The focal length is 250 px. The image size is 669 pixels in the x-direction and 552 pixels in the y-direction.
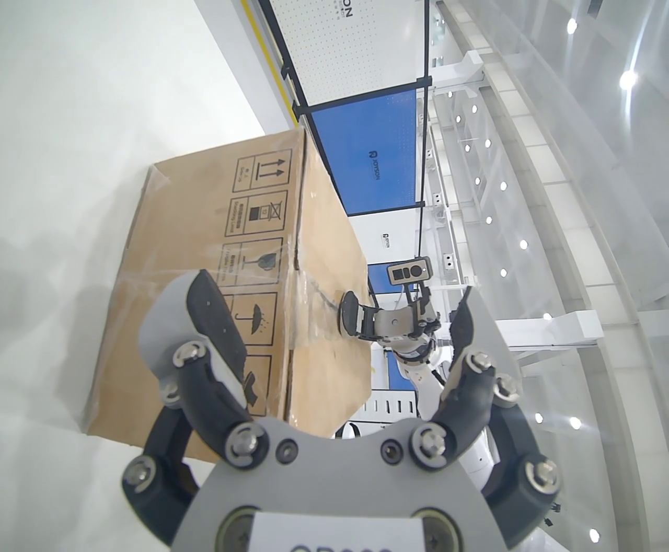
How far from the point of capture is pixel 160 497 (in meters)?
0.06

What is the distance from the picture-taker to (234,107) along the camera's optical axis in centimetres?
37.0

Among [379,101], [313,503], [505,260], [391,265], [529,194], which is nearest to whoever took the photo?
[313,503]

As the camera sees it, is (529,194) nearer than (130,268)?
No

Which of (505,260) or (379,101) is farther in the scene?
(505,260)

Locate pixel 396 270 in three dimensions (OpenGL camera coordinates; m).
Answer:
(0.093, 0.010, -0.414)

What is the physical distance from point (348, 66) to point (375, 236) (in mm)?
2059

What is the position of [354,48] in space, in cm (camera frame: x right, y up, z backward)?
(9.6, 164.0, -172.2)

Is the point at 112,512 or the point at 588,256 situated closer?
the point at 112,512

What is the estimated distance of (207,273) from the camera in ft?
0.34

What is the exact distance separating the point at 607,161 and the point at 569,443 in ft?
17.30

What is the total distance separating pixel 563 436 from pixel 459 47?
29.781 feet

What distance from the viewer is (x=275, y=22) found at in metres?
1.59

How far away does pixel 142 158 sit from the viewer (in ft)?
0.75

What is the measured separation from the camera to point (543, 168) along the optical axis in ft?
15.68

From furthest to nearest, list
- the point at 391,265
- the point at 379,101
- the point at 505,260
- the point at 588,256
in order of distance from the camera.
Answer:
the point at 505,260
the point at 588,256
the point at 379,101
the point at 391,265

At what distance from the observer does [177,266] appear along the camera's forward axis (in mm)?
192

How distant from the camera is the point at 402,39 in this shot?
1.66 metres

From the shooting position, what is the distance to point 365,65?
71.36 inches

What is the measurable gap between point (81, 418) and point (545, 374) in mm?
7155

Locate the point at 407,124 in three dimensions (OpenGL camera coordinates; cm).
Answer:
(59.7, 135.9, -219.1)

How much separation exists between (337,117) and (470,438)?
2551 mm

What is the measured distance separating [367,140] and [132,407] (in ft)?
8.59
